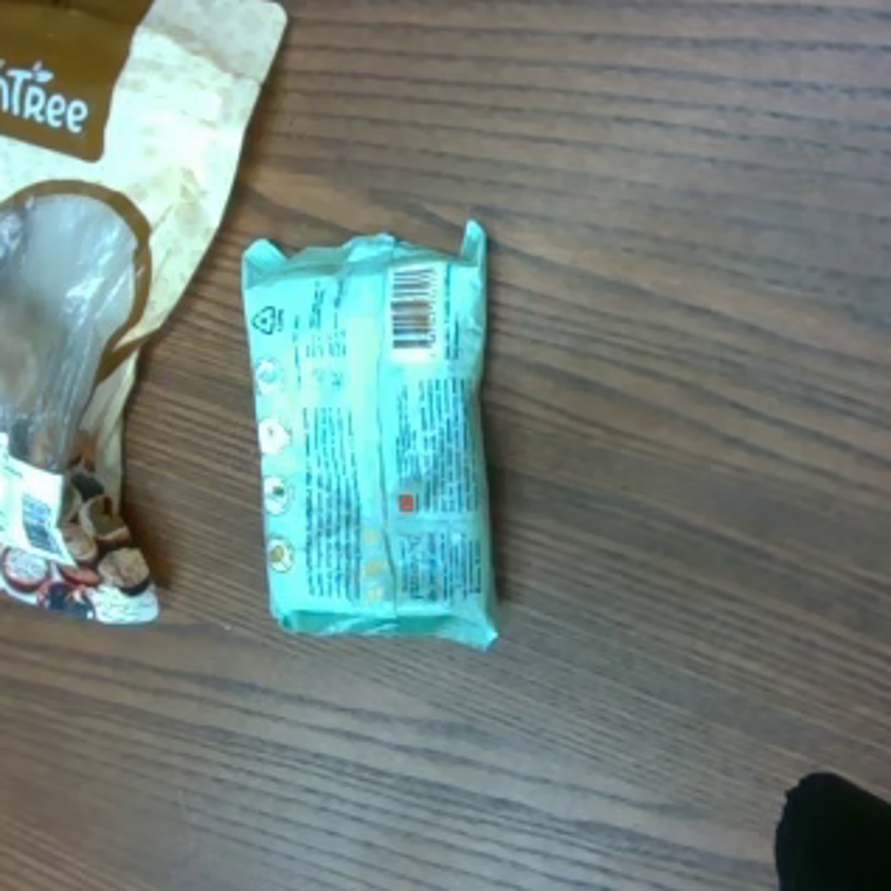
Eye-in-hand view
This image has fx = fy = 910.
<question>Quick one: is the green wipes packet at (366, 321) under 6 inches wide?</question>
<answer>yes</answer>
